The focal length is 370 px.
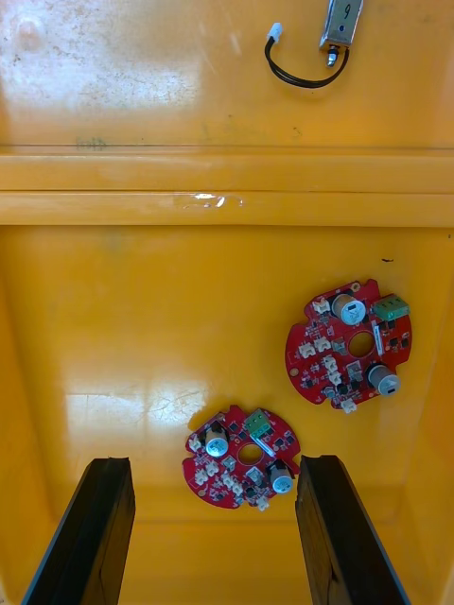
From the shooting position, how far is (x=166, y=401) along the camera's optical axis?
0.280 m

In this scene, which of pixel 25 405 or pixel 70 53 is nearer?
pixel 70 53

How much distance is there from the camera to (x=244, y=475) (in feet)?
0.953

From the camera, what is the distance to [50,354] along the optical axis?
0.878 feet

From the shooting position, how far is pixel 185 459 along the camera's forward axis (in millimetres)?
285

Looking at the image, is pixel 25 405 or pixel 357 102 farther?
pixel 25 405

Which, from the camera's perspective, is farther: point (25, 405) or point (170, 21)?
point (25, 405)

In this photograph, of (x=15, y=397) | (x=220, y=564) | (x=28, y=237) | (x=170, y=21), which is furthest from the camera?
(x=220, y=564)

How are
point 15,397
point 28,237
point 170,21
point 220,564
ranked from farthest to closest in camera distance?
point 220,564, point 15,397, point 28,237, point 170,21

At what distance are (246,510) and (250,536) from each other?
24mm

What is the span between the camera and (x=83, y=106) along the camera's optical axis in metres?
0.210

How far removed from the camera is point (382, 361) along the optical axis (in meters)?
0.260

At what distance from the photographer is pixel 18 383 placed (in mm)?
270

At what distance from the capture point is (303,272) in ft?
0.798

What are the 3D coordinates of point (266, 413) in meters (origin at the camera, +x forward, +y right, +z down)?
(0.279, 0.036, 0.090)

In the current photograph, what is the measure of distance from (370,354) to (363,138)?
0.462ft

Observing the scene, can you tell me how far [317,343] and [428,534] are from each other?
185 millimetres

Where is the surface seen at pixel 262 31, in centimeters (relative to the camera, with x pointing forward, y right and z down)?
(19.6, 2.4, -14.0)

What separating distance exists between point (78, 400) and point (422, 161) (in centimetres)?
26.7

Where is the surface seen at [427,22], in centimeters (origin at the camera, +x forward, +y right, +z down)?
(19.4, 11.1, -14.3)

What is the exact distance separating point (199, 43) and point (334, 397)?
236 millimetres

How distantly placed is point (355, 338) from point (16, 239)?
0.767ft

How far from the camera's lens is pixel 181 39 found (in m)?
0.198
